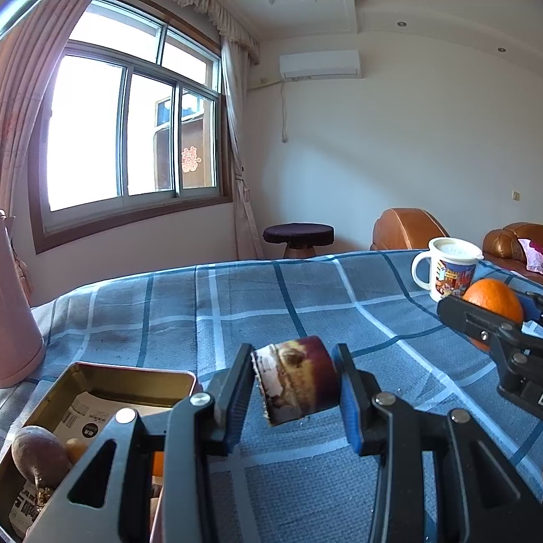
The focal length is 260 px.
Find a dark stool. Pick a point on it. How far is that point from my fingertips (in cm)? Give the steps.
Where the fingertips would meet: pixel (292, 352), depth ≈ 13.1 cm
Dark stool: pixel (301, 236), depth ≈ 199.3 cm
Ahead = object depth - fingertip depth = 199.3 - 13.1 = 186.2 cm
Right of the fingertips ≈ 6.7 cm
Down from the fingertips ≈ -42.5 cm
Straight-line distance = √(ahead² + right² + down²) = √(186.2² + 6.7² + (-42.5)²) = 191.1 cm
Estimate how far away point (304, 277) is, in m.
0.40
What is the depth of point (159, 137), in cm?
135.0
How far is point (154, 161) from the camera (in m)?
1.37
